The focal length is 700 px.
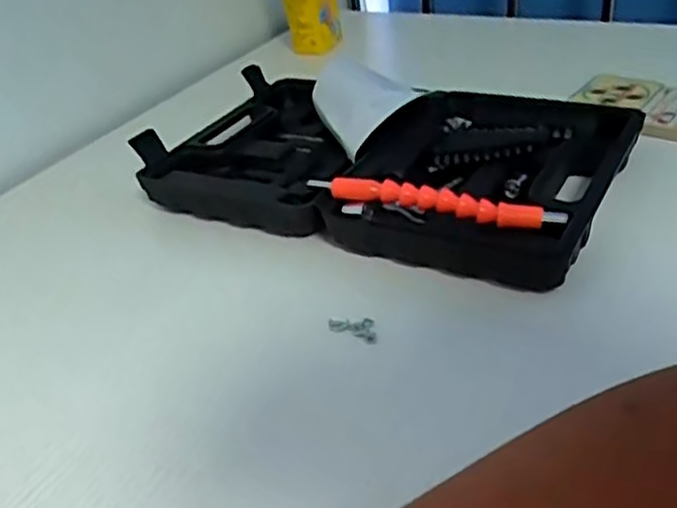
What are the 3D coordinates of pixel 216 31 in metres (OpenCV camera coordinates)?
(-0.180, -0.329, 1.051)

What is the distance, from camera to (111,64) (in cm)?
122.7

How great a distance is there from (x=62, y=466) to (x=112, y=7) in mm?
947

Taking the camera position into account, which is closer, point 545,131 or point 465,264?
point 465,264

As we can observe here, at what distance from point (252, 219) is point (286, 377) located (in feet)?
0.52

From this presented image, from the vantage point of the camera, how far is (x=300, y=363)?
0.40 meters

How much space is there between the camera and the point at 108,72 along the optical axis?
1243 mm

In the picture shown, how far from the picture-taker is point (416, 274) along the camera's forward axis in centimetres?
45.2

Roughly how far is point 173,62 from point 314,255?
2.568 ft

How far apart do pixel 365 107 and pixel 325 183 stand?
0.314ft

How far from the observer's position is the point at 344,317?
419 millimetres

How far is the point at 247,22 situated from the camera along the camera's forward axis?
3.257 feet

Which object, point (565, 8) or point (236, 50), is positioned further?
point (236, 50)

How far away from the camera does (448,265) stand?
44.2cm

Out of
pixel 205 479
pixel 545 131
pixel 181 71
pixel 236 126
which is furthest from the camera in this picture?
pixel 181 71

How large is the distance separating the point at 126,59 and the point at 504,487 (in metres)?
1.13

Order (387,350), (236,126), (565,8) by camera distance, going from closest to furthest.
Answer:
(387,350)
(236,126)
(565,8)

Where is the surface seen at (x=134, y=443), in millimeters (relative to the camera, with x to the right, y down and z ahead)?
(-106, 99, 365)

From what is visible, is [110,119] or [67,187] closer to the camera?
[67,187]

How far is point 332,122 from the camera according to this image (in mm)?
576

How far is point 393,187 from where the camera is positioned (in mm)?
458

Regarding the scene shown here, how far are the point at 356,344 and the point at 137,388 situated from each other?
12.8 centimetres

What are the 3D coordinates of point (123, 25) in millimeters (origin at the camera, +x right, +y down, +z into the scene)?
(-348, -371, 1153)
